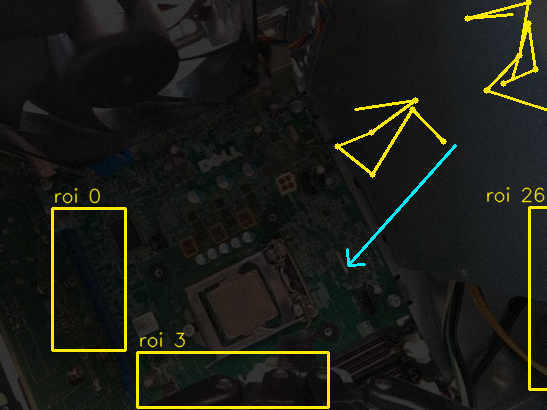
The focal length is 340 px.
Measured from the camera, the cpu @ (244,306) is 195mm away.
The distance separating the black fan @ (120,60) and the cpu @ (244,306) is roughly 141mm.
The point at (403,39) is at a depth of 107mm.
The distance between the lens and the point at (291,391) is 96mm.
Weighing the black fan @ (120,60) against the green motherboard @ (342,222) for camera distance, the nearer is the black fan.
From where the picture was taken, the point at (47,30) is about 89mm away.
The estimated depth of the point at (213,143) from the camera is 209mm.
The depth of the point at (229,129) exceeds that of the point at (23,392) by 82mm.
